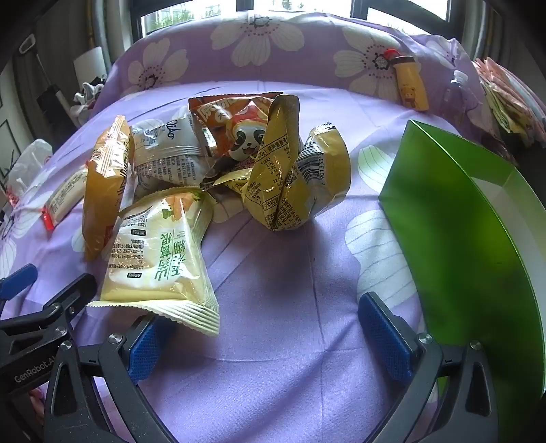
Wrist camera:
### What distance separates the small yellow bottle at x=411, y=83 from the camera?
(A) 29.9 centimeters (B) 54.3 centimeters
(A)

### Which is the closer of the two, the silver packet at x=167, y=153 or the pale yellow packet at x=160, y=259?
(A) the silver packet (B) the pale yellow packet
(B)

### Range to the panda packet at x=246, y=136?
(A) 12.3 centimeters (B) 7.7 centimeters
(A)

